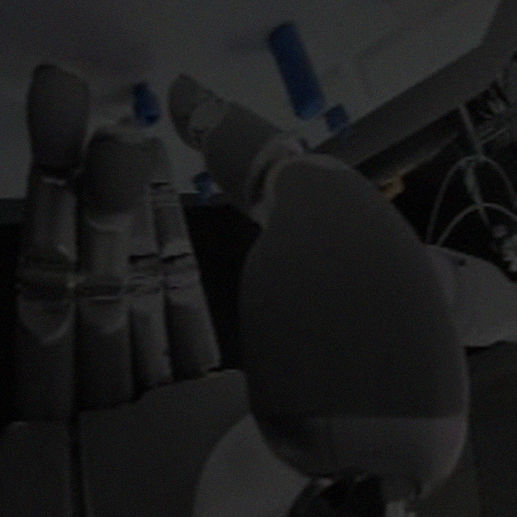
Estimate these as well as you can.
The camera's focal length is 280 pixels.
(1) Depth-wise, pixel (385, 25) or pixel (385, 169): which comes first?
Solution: Pixel (385, 25).
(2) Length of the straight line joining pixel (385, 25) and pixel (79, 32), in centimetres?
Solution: 19.7cm.
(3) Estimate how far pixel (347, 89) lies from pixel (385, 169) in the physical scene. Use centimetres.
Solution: 123.0cm.
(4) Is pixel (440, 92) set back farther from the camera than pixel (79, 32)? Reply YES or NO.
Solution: YES.
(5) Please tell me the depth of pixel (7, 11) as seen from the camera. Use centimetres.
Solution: 5.0cm.
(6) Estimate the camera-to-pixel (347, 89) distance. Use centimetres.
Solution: 24.2cm.
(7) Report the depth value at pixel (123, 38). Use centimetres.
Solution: 8.9cm.
